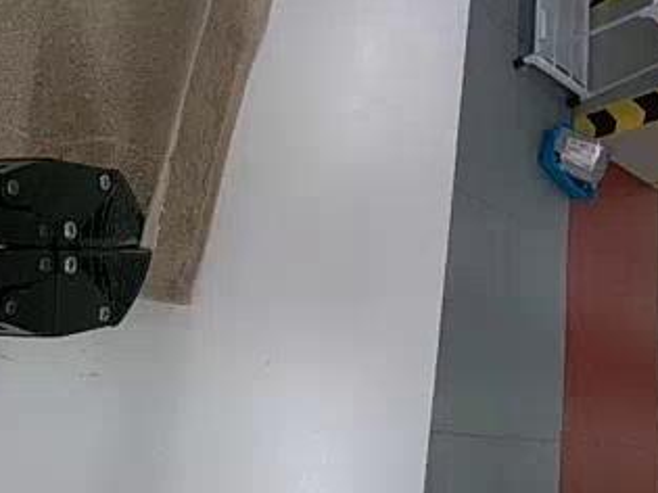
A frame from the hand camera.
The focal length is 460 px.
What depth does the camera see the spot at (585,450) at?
~1.91 metres
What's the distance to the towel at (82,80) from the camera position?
~0.24 metres
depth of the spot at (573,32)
~2.08 metres
